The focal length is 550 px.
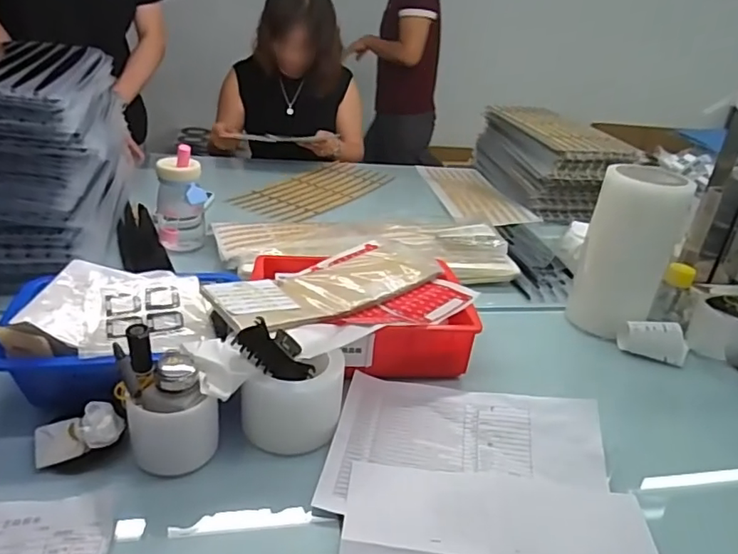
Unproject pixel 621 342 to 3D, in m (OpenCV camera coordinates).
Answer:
(0.386, 0.100, 0.844)

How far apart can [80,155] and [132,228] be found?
1.034ft

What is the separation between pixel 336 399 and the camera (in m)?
0.61

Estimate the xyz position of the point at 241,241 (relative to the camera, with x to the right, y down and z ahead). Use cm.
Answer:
(-22.2, -6.2, 96.3)

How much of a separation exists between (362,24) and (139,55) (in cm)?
117.6

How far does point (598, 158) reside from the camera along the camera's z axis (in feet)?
4.10

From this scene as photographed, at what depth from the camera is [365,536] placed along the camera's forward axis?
0.50m

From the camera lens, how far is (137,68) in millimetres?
1520

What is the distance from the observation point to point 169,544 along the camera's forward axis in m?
0.48

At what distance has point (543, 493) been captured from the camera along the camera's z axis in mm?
574

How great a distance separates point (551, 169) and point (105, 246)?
0.95 m

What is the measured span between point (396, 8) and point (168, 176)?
168.3 cm

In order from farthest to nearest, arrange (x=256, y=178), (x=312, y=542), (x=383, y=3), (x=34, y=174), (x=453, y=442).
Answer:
(x=383, y=3) → (x=256, y=178) → (x=34, y=174) → (x=453, y=442) → (x=312, y=542)

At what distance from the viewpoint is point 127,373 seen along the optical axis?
20.67 inches

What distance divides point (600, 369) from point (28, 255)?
0.89 metres

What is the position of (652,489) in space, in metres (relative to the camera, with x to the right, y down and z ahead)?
(0.585, 0.440, 1.141)

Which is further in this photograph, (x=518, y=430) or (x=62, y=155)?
(x=62, y=155)

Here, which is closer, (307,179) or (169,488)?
(169,488)

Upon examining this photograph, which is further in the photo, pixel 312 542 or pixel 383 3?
pixel 383 3

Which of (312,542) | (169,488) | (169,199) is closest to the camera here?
(312,542)

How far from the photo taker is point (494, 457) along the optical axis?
2.004 ft

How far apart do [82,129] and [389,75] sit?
163.7 centimetres

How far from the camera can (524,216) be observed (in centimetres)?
125.0
